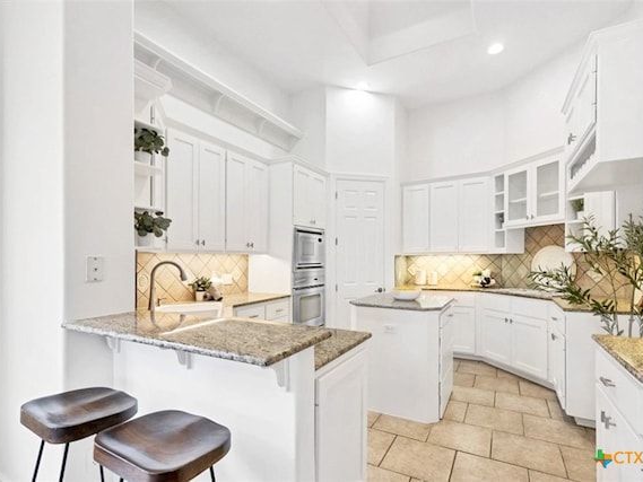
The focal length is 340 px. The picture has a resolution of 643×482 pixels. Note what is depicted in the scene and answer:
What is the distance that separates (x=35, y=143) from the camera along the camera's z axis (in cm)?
166

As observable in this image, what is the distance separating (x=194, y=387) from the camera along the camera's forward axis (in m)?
1.44

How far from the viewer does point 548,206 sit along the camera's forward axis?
3757mm

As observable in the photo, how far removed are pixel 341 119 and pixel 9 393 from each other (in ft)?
13.4

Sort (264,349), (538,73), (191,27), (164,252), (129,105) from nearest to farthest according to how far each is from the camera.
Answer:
(264,349) → (129,105) → (164,252) → (191,27) → (538,73)

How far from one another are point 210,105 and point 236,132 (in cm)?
45

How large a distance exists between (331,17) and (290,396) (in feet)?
11.1

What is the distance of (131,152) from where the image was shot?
1812 millimetres

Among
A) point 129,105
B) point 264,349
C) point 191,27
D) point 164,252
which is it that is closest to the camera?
point 264,349

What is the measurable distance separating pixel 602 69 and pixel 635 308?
1.61 meters

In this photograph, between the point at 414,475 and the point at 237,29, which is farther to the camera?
the point at 237,29

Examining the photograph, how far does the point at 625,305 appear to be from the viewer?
2667 mm

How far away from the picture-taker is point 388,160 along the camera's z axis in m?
4.67

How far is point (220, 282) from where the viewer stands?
340 cm

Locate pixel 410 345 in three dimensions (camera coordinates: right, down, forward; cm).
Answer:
(71, 84, 274)

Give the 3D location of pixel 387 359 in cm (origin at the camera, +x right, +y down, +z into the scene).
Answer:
(54, 98, 284)

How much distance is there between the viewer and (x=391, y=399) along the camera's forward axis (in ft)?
9.28

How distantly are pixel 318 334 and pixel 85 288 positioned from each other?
44.2 inches

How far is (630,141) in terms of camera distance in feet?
5.41

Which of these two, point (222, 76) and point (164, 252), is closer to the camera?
point (164, 252)

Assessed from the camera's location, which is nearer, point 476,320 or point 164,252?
point 164,252

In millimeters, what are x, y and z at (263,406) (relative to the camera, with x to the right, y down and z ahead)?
(-209, 605, 1261)

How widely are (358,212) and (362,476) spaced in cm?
326
